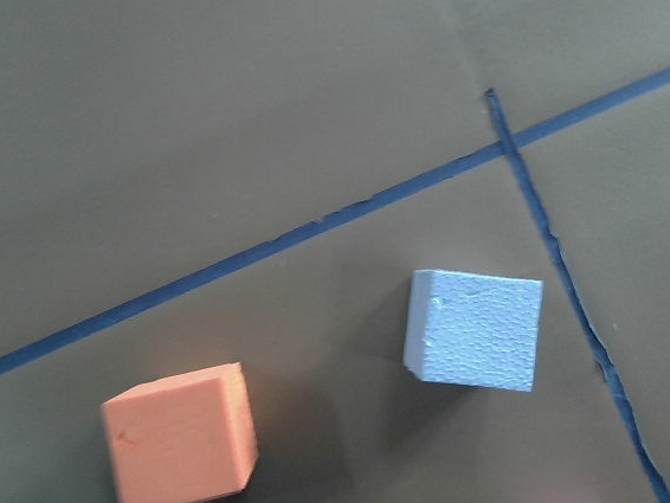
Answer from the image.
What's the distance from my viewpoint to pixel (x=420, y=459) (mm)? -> 349
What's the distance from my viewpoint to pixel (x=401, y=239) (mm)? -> 355
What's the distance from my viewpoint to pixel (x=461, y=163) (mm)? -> 359
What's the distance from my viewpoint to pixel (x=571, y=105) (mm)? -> 364
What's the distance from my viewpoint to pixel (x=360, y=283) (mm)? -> 353
